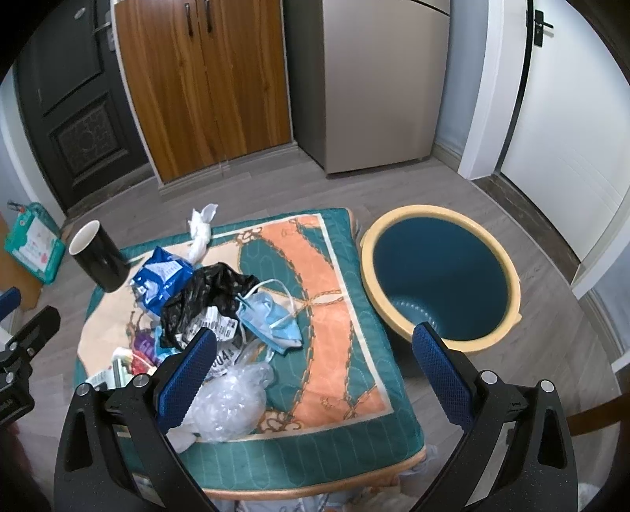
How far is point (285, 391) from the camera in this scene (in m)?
0.24

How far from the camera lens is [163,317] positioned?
0.22m

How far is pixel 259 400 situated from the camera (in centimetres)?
20.9

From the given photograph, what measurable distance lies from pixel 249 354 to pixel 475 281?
401mm

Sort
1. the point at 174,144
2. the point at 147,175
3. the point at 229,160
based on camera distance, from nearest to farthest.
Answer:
the point at 174,144 < the point at 229,160 < the point at 147,175

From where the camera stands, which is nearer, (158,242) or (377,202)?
(158,242)

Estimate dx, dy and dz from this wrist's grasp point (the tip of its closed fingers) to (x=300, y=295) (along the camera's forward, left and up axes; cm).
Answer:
(19.4, 2.2, -1.1)

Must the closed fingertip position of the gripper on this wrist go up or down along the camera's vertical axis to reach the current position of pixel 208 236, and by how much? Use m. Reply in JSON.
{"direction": "up", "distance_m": 0.078}

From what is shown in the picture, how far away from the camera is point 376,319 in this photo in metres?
0.29

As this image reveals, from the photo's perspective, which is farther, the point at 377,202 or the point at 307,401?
the point at 377,202

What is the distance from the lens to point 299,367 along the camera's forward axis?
0.26m

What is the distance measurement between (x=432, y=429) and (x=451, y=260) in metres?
0.35

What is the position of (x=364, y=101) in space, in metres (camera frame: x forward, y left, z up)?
(0.694, -0.167, 0.549)

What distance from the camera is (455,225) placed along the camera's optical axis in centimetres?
37.7

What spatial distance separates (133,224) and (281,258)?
2.899 feet

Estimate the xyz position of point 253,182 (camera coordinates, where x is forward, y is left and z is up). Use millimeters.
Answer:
(924, 251, 313)

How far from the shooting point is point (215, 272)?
0.814 feet

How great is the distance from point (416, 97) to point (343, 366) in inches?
38.51

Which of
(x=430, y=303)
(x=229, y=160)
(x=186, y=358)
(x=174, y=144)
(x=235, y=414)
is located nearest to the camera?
(x=186, y=358)

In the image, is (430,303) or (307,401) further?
(430,303)

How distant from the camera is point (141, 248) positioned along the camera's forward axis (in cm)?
39.0

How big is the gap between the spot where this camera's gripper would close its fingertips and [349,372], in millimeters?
155

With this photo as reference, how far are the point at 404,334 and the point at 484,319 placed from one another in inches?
8.09

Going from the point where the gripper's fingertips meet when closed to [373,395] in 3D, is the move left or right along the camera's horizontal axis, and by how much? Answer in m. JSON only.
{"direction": "right", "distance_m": 0.062}

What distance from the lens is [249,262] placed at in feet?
1.20

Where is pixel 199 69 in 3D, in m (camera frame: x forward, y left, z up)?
(0.578, 0.406, 0.667)

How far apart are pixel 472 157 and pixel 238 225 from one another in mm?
1040
